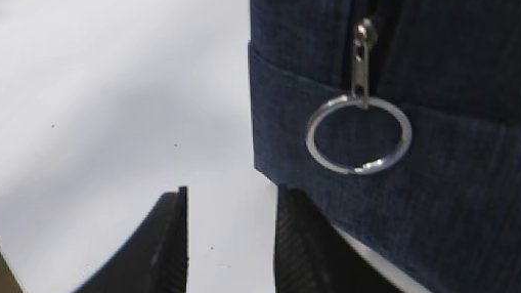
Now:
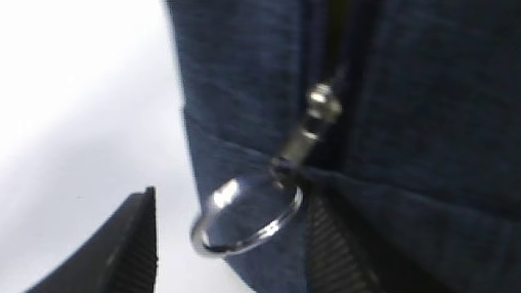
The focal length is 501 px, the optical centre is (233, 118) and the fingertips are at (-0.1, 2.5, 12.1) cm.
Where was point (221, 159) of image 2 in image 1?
[277, 85]
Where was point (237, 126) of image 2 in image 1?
[293, 57]
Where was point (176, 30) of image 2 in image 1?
out of view
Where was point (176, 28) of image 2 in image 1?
out of view
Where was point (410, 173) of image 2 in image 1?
[430, 91]
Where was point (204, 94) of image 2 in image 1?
[269, 30]
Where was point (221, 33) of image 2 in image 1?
out of view
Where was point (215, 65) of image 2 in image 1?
[281, 6]
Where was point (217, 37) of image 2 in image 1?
out of view
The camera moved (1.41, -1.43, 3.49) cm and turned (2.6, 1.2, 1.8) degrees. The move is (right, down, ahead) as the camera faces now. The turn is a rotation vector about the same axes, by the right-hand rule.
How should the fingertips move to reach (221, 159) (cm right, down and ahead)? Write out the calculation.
In image 1: (277, 85)
Lens distortion: small
Corrected for the turn = (277, 85) rotated by (-2.6, -1.2, -1.8) degrees = (266, 107)
Shift in y = 107 - 159 = -52 px
Pixels from centre = 107 - 118 = -11 px
Depth = (focal length × move down - pixels from centre × move ahead) / shift = (501 × (-1.43) - (-11) × 3.49) / (-52) = (-716.43 - (-38.39)) / (-52) = -678.04 / (-52) = 13.0 cm
Right of the camera = (x - centre x) × depth / focal length = (221 - 233) × 13.0 / 501 = -0.3 cm
Down from the camera = (y - centre y) × depth / focal length = (159 - 118) × 13.0 / 501 = 1.1 cm
From the fingertips = (right, down, depth) - fingertips = (-0.3, 1.1, 13.0) - (-0.1, 2.5, 12.1) = (-0.2, -1.4, 0.9) cm
Would the fingertips close on that exact spot? maybe
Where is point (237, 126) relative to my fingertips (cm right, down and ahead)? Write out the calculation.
In image 1: (293, 57)
Lens distortion: small
Corrected for the turn = (293, 57) rotated by (-2.6, -1.2, -1.8) degrees = (281, 78)
Shift in y = 78 - 126 = -48 px
Pixels from centre = 78 - 118 = -40 px
Depth = (focal length × move down - pixels from centre × move ahead) / shift = (501 × (-1.43) - (-40) × 3.49) / (-48) = (-716.43 - (-139.6)) / (-48) = -576.83 / (-48) = 12.0 cm
Right of the camera = (x - centre x) × depth / focal length = (237 - 233) × 12.0 / 501 = 0.1 cm
Down from the camera = (y - centre y) × depth / focal length = (126 - 118) × 12.0 / 501 = 0.2 cm
From the fingertips = (right, down, depth) - fingertips = (0.1, 0.2, 12.0) - (-0.1, 2.5, 12.1) = (0.2, -2.3, -0.1) cm
Would the fingertips close on that exact spot? no
